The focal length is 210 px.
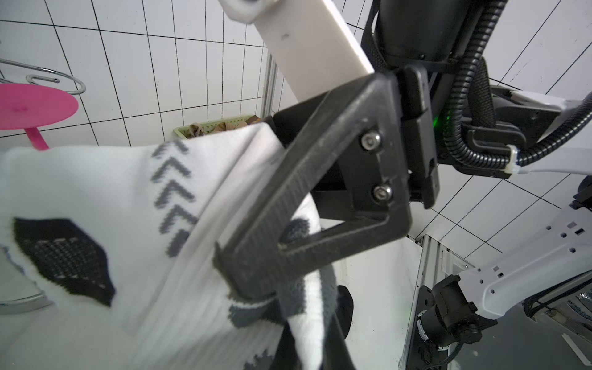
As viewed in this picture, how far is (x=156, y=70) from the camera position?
49.0cm

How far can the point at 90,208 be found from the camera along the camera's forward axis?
70 millimetres

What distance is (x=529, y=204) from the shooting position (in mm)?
502

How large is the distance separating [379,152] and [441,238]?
729 millimetres

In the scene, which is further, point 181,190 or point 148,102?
point 148,102

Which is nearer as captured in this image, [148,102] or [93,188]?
[93,188]

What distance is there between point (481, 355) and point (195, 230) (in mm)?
641

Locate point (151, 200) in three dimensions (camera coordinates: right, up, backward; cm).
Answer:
(-5.3, -0.5, -7.1)

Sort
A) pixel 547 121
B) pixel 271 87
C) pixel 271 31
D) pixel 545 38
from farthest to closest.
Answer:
1. pixel 271 87
2. pixel 545 38
3. pixel 547 121
4. pixel 271 31

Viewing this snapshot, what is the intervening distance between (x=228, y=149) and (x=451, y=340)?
1.712ft

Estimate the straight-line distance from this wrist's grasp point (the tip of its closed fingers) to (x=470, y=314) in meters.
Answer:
0.387

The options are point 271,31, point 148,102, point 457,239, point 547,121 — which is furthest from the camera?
point 457,239

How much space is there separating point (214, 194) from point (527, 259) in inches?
16.56

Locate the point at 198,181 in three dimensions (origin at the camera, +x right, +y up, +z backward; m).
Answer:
(-0.042, 0.002, -0.081)

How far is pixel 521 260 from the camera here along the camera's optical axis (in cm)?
30.1

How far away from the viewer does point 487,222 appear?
0.570 meters

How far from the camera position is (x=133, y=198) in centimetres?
7.1

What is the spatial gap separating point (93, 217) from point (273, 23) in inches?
3.88

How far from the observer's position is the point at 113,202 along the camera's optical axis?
7.0 centimetres

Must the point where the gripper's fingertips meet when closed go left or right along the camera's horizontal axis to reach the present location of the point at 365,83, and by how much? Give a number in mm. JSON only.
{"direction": "right", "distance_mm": 20}

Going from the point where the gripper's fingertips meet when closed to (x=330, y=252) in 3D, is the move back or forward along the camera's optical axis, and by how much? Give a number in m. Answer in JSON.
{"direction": "back", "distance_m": 0.028}

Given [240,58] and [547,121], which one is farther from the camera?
[240,58]

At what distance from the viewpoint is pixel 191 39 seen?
1.693 ft

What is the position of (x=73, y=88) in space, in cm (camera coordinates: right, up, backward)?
(-44.5, 17.5, -39.7)

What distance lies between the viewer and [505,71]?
0.436 metres

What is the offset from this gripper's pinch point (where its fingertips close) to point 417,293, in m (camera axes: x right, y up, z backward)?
(0.272, -0.195, -0.411)

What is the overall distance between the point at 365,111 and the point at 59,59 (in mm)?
574
